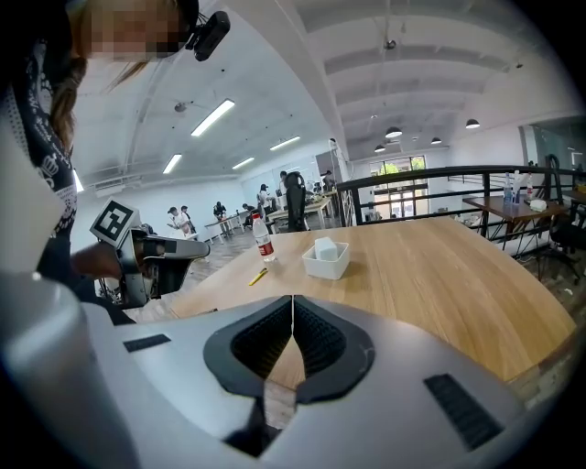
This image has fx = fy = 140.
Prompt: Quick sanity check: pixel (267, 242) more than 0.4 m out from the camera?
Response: Yep.

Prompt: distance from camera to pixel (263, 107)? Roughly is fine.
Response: 304 cm.

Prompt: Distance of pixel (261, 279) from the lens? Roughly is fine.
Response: Roughly 49 cm.

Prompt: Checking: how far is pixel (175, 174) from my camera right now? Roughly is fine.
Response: The camera is 401 cm from pixel (175, 174).

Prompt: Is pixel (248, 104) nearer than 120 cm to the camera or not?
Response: Nope.

